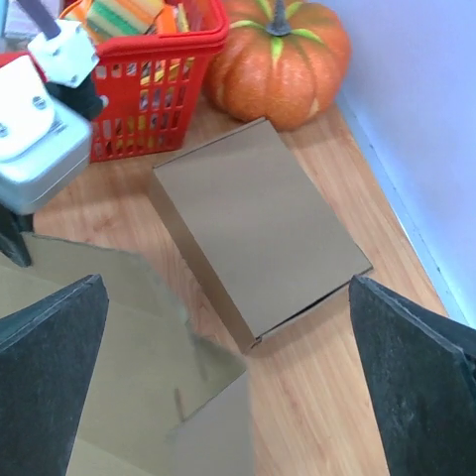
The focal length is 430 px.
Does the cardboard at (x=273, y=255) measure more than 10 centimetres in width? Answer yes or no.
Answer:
Yes.
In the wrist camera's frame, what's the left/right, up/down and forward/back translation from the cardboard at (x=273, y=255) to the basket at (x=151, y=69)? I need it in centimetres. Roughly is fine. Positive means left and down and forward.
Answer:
(14, -20, -8)
